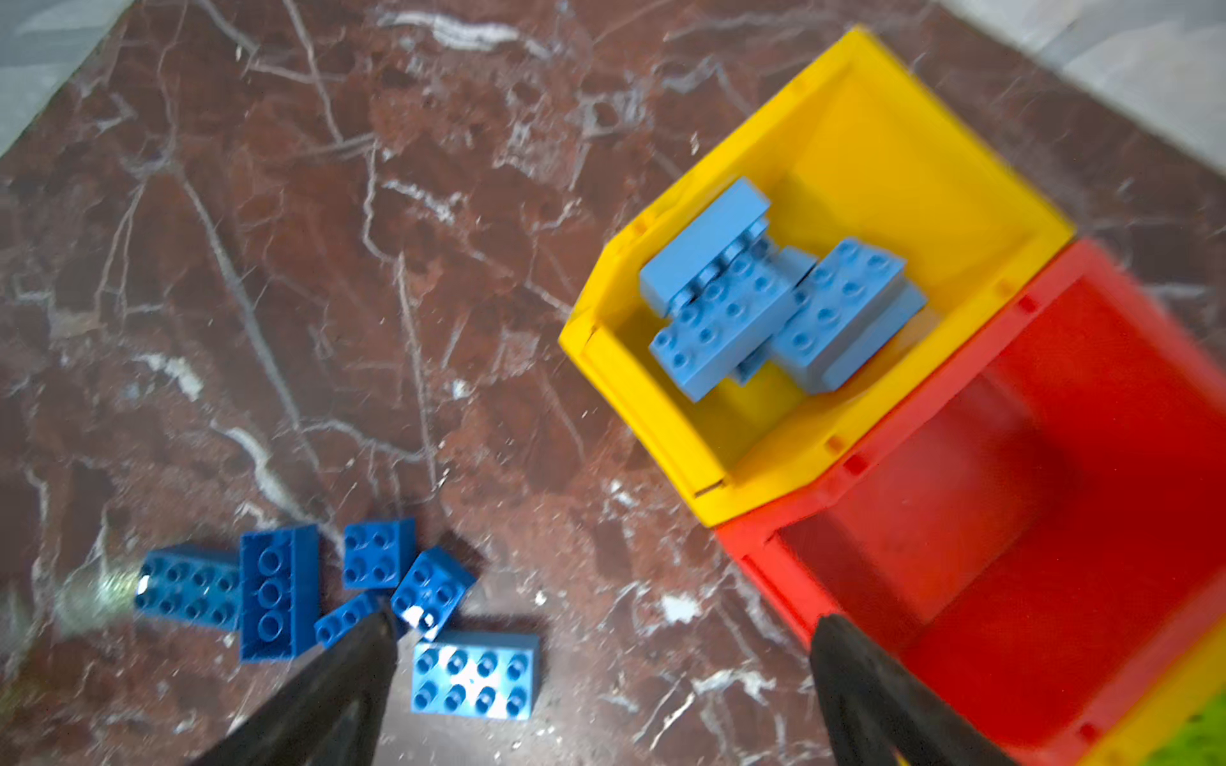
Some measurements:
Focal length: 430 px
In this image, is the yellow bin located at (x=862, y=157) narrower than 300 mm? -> yep
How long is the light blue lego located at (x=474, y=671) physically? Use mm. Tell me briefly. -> Maybe 65 mm.
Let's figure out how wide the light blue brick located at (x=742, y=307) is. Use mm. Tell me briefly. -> Around 36 mm across.
